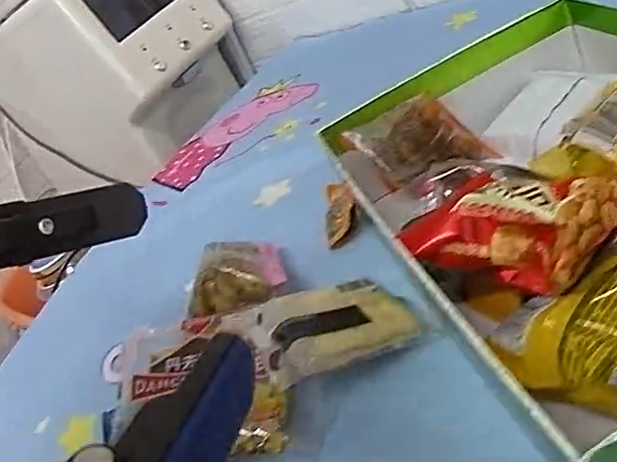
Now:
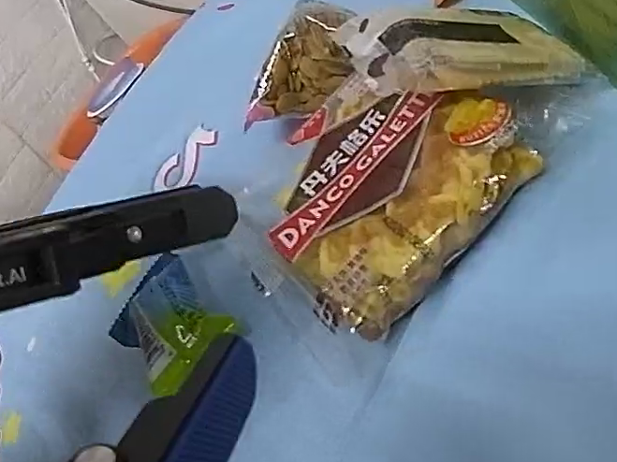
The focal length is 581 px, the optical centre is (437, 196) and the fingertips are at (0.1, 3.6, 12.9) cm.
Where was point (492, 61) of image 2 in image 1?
[349, 345]
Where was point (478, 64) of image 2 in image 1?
[338, 350]
